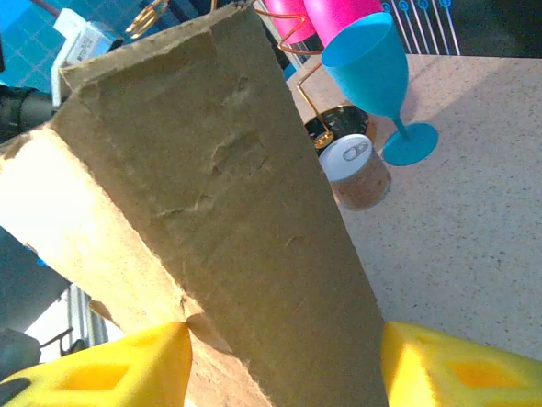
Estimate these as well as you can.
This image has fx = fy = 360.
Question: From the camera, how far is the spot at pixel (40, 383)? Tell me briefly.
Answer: Roughly 6.4 centimeters from the viewpoint.

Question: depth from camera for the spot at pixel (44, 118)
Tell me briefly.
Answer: Depth: 31.3 centimeters.

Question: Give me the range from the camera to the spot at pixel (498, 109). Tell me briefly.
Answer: Roughly 42.4 centimeters.

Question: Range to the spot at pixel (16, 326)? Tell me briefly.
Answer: Looks like 82.1 centimeters.

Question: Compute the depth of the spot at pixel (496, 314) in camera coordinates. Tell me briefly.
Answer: 29.7 centimeters or so.

